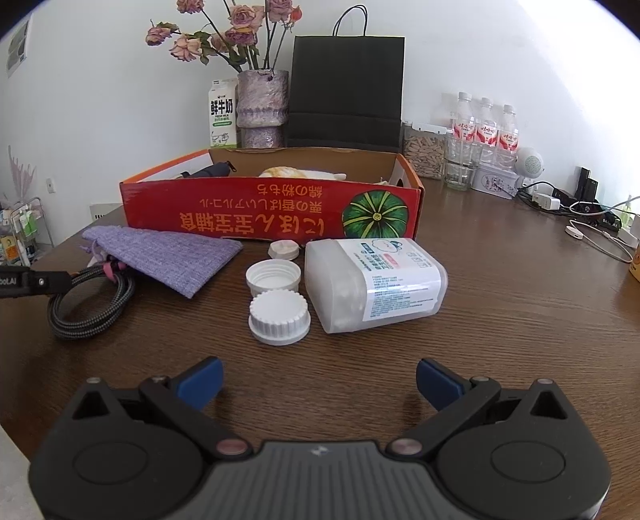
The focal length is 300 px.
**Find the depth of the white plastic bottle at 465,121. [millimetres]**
562 millimetres

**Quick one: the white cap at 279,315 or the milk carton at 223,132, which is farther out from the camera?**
the milk carton

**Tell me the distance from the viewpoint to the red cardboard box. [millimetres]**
266 millimetres

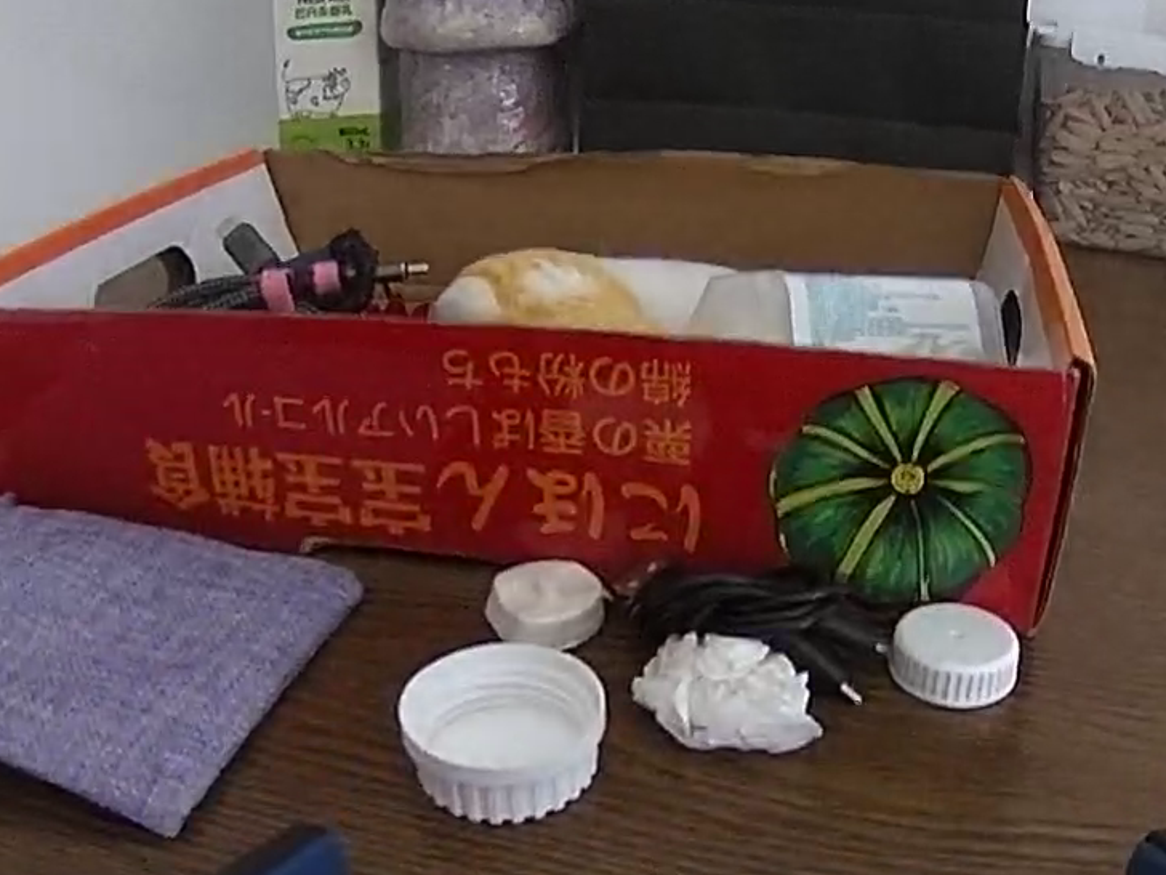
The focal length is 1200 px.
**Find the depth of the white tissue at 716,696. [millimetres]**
241 millimetres

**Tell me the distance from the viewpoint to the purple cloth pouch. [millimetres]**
237 millimetres

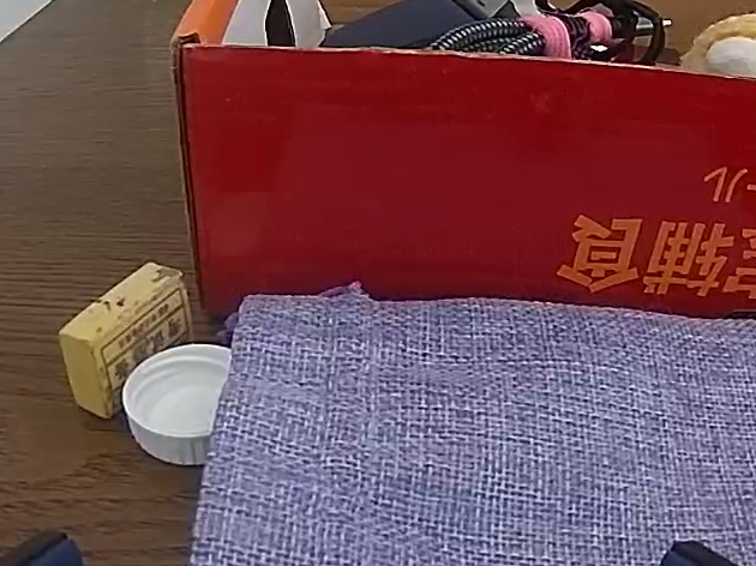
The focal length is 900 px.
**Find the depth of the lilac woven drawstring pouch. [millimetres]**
162 millimetres

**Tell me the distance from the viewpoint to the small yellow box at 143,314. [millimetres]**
189 millimetres

